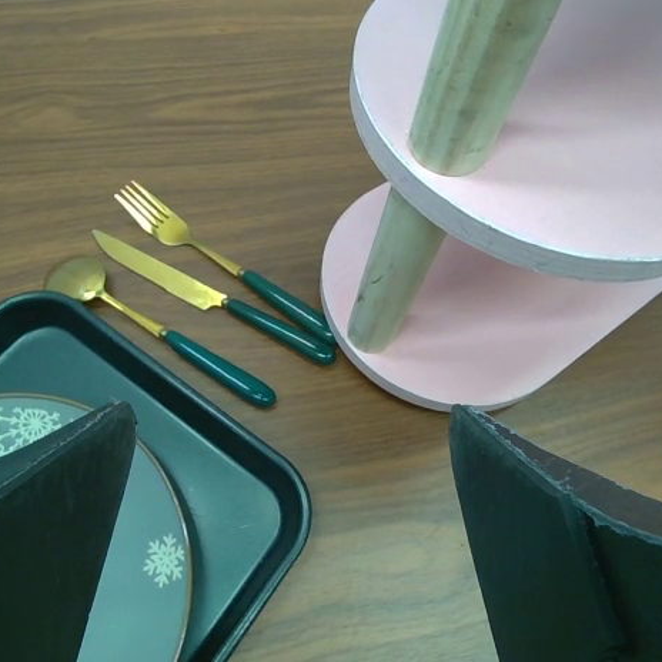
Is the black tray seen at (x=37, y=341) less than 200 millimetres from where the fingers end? No
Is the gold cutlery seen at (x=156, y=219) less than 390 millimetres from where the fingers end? Yes
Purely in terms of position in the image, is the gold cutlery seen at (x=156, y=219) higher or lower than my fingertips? Higher
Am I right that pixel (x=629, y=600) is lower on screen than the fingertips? Yes
